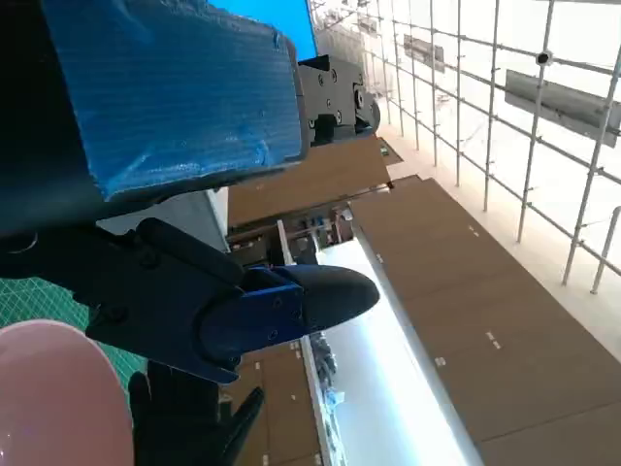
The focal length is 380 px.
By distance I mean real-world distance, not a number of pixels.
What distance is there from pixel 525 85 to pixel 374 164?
165.9 cm

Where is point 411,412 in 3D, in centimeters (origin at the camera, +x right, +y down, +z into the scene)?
(59.9, 103.1, 220.7)

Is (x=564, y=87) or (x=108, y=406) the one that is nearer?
(x=108, y=406)

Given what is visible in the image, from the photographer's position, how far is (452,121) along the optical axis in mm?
4184

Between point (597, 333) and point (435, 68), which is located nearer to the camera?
point (597, 333)

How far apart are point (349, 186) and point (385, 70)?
2019 millimetres

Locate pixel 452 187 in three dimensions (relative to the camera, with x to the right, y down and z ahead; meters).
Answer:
(1.540, -0.510, 4.077)

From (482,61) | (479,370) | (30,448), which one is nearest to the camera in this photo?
(30,448)

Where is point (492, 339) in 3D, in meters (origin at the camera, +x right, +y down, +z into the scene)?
(1.023, 0.580, 2.111)

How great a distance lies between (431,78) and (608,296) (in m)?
2.96

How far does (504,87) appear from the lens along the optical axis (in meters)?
3.30

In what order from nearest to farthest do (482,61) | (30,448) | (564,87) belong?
(30,448), (564,87), (482,61)

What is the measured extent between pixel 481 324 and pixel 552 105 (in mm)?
1798

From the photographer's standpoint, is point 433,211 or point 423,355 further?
point 433,211

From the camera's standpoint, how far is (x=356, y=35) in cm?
539.5

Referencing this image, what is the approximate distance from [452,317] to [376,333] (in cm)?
61.6

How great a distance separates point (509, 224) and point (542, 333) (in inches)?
64.33

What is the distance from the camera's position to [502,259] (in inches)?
102.61

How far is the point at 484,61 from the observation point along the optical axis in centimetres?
348.7

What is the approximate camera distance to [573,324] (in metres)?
2.07

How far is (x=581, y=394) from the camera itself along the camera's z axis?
5.771ft

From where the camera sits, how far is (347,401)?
7.738ft

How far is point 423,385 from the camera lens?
2.22 meters
